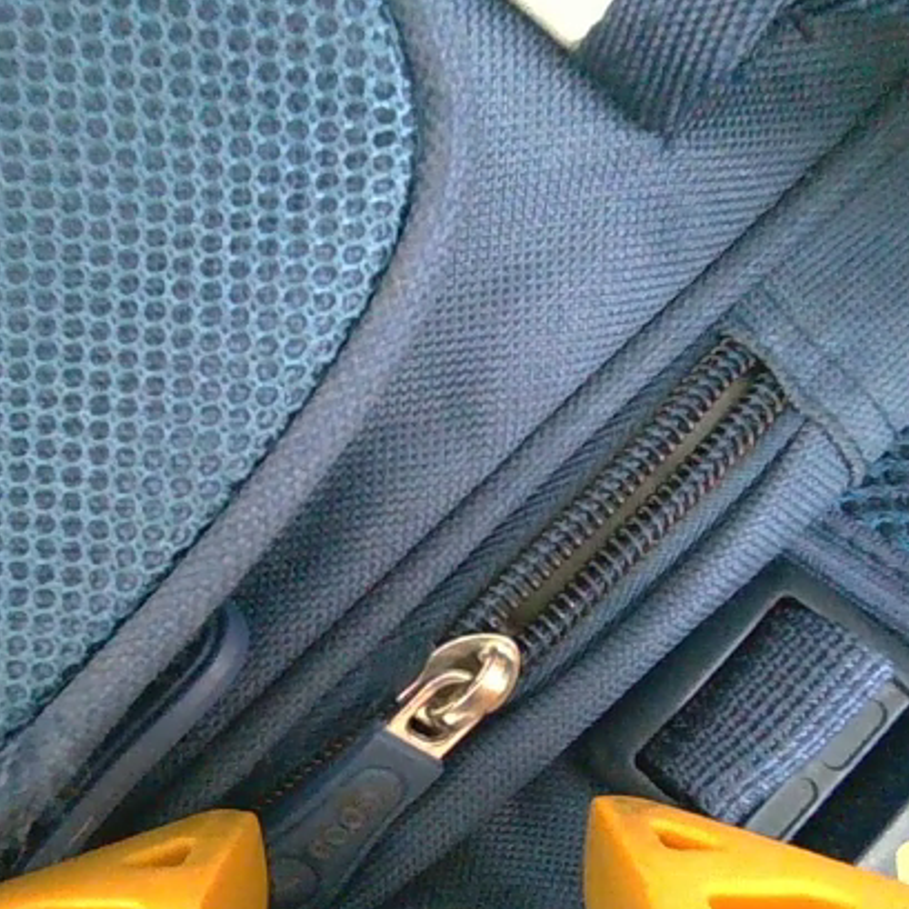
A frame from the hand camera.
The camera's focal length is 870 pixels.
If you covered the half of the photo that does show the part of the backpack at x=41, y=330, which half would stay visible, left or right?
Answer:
Right.
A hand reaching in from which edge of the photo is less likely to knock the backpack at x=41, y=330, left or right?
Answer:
Right.
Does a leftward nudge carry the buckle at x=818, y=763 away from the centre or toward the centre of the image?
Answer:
Toward the centre.
